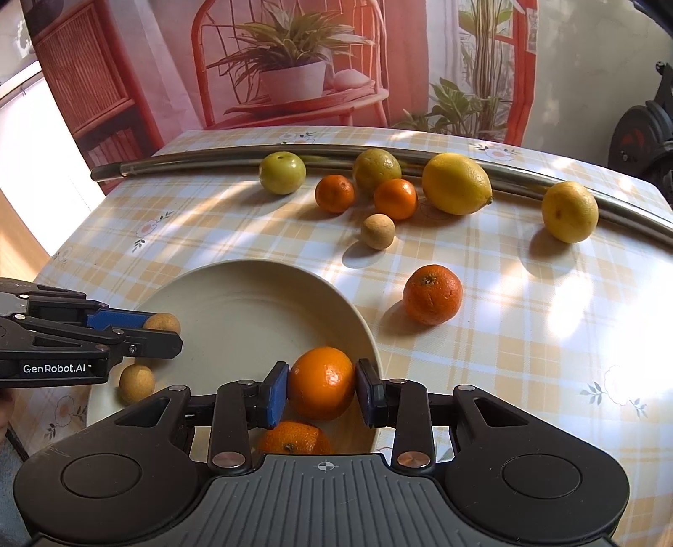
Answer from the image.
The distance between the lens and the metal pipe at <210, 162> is 37.4 cm.
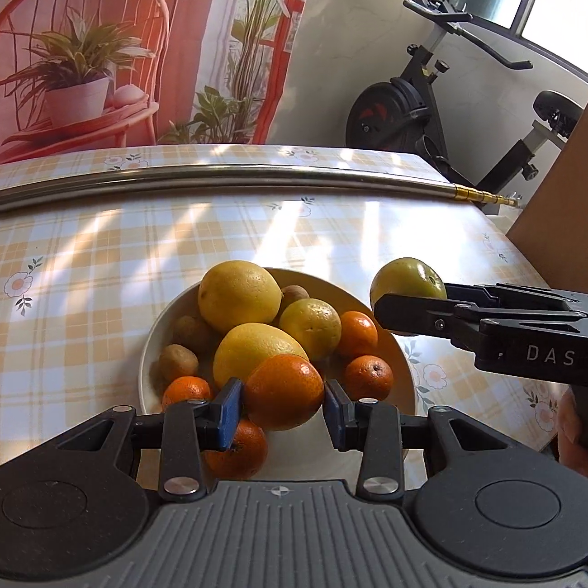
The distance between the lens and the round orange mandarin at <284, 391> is 13.2 cm.
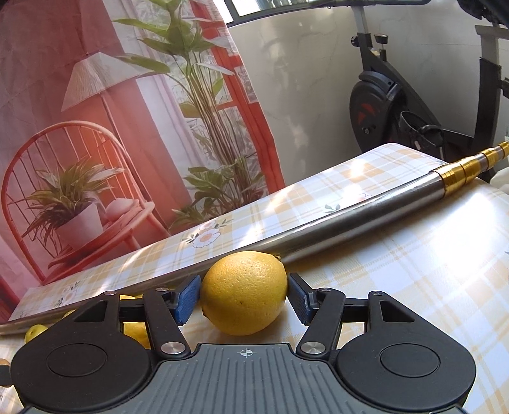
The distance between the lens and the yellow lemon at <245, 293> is 11.4 cm.
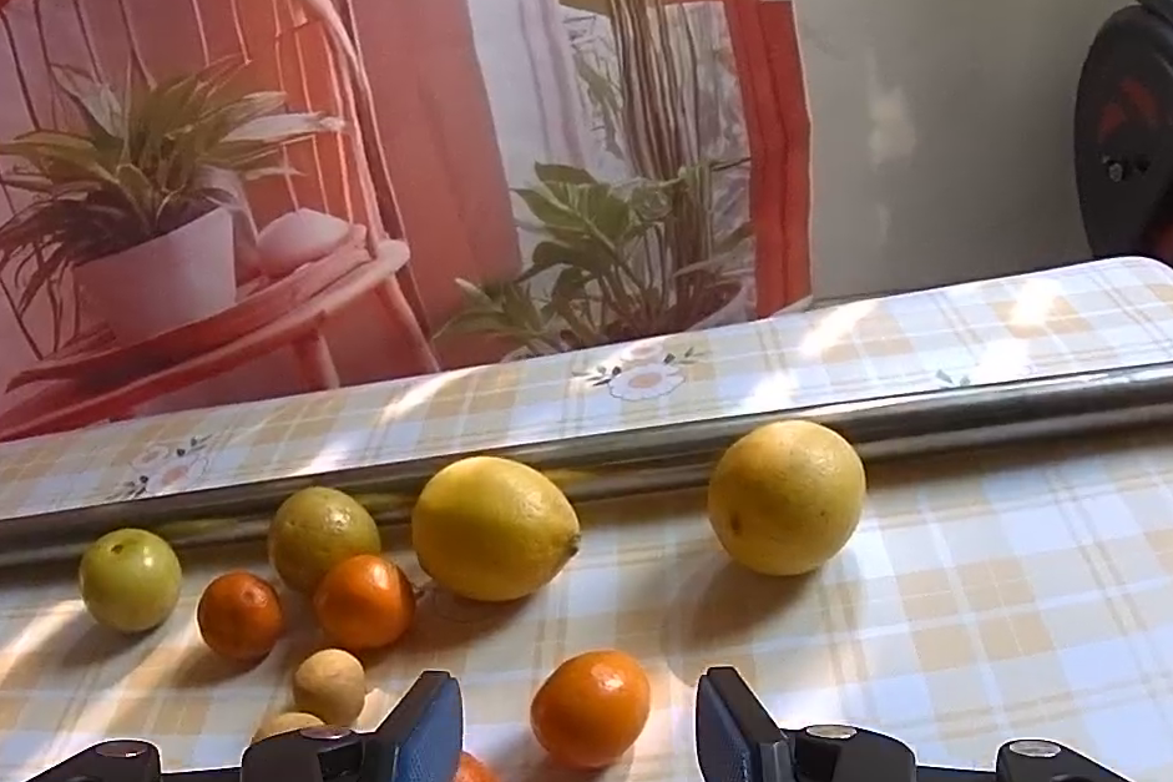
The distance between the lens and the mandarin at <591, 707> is 27.6 cm.
